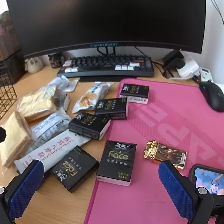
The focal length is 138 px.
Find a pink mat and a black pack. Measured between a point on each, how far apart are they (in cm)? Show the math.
Pink mat: at (180, 127), depth ≈ 23.8 cm
Black pack: at (117, 161), depth ≈ 18.8 cm
Difference across the image ≈ 13.8 cm
Depth difference = 23.8 - 18.8 = 5.0 cm
Straight-line distance = √(difference across the image² + depth difference²) = √(13.8² + 5.0²) = 14.7 cm
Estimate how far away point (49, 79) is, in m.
0.45
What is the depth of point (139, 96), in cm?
28.6
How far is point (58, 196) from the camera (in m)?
0.18
